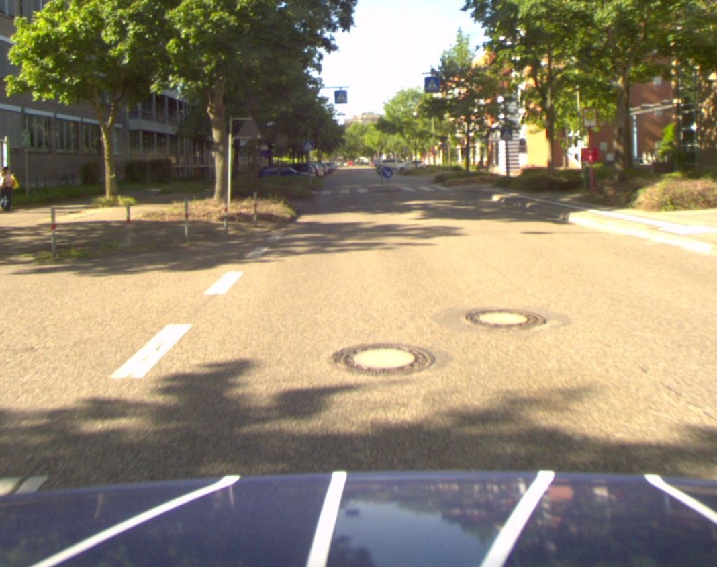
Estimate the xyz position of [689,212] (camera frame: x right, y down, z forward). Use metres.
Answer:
(8.35, -1.86, 15.64)

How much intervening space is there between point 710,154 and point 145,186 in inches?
1199

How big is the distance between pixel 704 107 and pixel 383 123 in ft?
157

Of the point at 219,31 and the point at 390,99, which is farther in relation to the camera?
the point at 390,99

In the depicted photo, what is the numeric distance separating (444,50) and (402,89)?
93.2 feet

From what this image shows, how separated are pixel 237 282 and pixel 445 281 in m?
2.97

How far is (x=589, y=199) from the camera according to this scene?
1991 cm

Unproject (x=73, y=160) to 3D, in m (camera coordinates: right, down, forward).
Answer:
(-18.34, -7.85, 37.90)

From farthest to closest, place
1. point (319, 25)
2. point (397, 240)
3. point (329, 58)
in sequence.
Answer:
point (329, 58), point (319, 25), point (397, 240)

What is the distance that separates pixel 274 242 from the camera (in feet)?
45.4

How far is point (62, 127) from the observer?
3647cm

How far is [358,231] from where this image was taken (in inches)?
604

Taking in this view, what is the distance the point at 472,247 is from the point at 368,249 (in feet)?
6.54

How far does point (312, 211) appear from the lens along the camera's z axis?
21355 millimetres

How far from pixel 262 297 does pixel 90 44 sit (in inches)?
637

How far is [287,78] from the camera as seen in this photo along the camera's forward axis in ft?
83.6

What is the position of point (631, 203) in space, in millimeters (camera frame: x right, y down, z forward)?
(7542, -2272, 17061)

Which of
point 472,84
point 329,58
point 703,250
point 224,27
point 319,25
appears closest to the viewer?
point 703,250

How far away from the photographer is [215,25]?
1402 cm

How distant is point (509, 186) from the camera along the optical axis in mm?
29700

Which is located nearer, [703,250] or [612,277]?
[612,277]

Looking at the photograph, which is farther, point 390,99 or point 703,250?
point 390,99

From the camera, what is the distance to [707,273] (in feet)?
30.2
